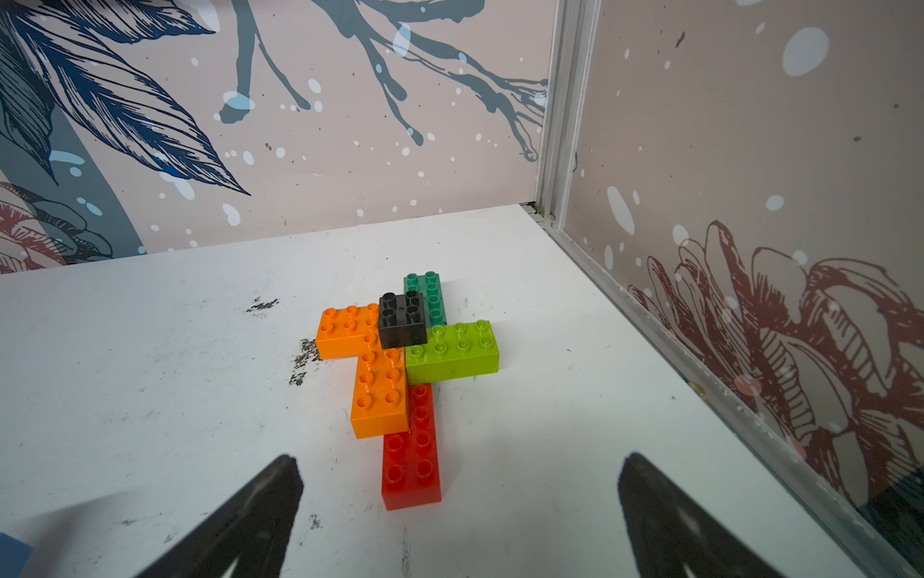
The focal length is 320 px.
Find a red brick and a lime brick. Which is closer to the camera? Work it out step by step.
Red brick: pixel (410, 461), depth ≈ 18.7 cm
Lime brick: pixel (453, 352), depth ≈ 22.4 cm
Depths: 18.7 < 22.4
Closer to the camera: red brick
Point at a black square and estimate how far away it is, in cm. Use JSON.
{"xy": [400, 321], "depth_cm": 22.3}
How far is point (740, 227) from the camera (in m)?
0.251
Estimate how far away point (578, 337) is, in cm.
28.5
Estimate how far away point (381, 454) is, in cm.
20.9
